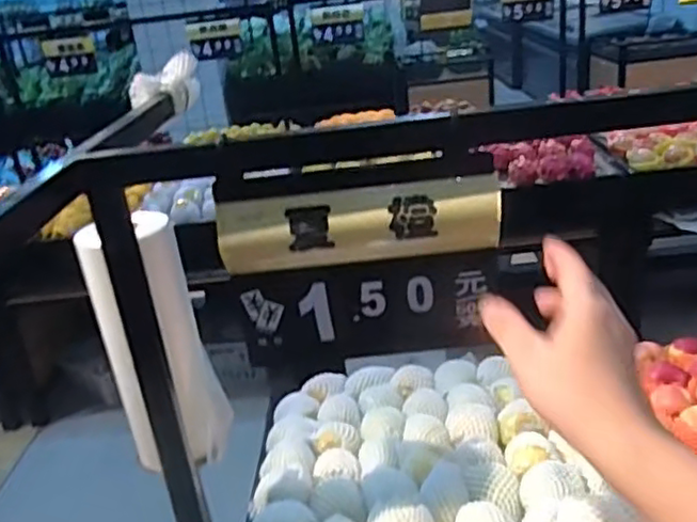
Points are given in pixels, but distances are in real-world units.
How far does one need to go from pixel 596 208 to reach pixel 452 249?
219.2 cm

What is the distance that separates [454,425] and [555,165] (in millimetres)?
1561

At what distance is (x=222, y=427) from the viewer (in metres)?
0.88

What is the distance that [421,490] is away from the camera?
3.378ft

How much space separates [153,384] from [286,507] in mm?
491

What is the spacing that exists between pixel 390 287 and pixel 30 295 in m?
2.23

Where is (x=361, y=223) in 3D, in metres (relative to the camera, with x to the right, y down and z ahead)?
(0.010, -0.028, 0.524)

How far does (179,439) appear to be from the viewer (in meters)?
0.62

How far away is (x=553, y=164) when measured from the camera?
2.50 m

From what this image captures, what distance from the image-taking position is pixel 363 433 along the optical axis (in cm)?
118.3

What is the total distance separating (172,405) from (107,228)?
17.2cm

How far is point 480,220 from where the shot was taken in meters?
0.52

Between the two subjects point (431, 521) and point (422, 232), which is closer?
point (422, 232)

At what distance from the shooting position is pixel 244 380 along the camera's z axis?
2857 millimetres

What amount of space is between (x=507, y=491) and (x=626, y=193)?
5.985ft

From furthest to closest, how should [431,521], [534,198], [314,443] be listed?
[534,198] > [314,443] > [431,521]

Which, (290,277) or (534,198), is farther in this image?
(534,198)

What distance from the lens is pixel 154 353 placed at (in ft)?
1.94

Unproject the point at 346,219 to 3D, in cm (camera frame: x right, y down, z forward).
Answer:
(-0.2, -3.1, 52.4)

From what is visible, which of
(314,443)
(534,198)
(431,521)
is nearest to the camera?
(431,521)

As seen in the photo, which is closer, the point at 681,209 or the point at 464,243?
the point at 464,243

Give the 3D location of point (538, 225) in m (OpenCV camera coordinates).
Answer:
(0.718, -0.133, 2.604)

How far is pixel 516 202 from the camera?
8.400ft
